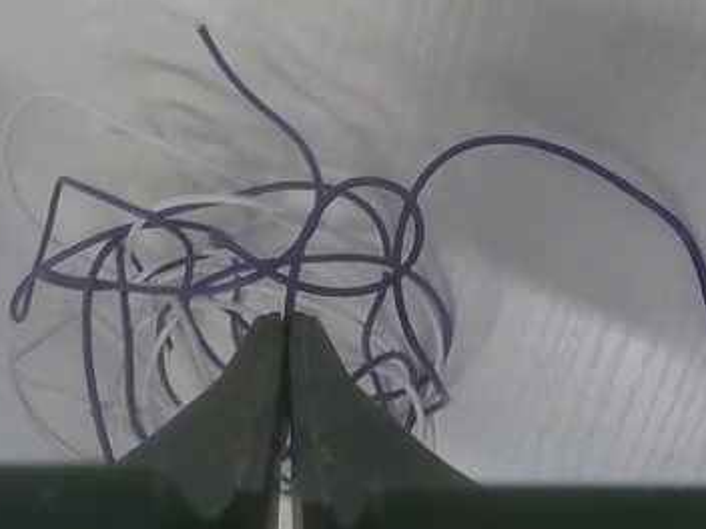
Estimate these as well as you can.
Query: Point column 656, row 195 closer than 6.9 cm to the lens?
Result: No
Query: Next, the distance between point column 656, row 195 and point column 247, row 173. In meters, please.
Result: 0.096 m
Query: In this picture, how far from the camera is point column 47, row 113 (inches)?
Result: 8.9 in
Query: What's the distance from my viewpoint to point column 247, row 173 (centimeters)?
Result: 19.9 cm
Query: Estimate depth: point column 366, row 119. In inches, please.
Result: 7.1 in
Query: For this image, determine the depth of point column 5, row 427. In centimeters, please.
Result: 28.4 cm
